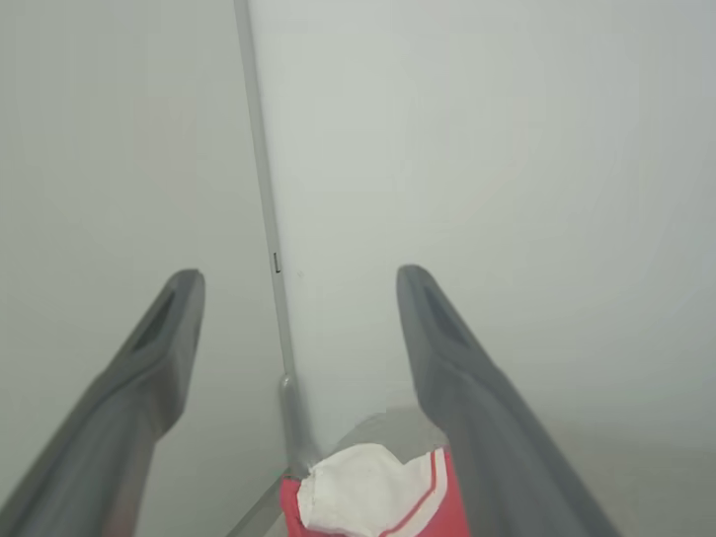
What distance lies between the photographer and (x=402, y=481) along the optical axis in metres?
0.385

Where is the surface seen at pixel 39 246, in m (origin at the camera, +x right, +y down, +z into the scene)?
(-0.314, -0.022, 0.449)

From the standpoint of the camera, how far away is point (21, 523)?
0.181ft

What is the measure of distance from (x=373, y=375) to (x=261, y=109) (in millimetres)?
474

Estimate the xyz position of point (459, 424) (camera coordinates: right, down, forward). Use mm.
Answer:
(15, 23, 74)

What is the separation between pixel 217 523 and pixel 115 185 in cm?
52.6

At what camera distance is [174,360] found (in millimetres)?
83

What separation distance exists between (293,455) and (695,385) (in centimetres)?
63.7

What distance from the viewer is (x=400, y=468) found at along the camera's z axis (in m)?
0.403

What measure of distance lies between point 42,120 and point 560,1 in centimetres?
57.7

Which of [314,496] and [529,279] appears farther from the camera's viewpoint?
[529,279]

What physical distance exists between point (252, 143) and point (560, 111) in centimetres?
43.5

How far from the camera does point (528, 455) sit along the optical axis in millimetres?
63

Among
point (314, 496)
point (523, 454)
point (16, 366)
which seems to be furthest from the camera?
point (16, 366)

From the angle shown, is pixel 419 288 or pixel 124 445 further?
pixel 419 288

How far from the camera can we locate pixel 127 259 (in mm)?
549

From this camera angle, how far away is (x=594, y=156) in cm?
58.8

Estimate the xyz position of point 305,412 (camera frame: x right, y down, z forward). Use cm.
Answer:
(-9.8, 26.7, 90.7)

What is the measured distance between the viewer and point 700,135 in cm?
53.8

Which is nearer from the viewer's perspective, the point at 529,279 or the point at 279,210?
the point at 529,279

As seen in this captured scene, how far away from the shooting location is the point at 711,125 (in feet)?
1.744

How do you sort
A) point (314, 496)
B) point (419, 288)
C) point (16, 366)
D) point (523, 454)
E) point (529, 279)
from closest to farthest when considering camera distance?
point (523, 454), point (419, 288), point (314, 496), point (16, 366), point (529, 279)

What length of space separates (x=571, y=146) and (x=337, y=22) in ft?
1.170
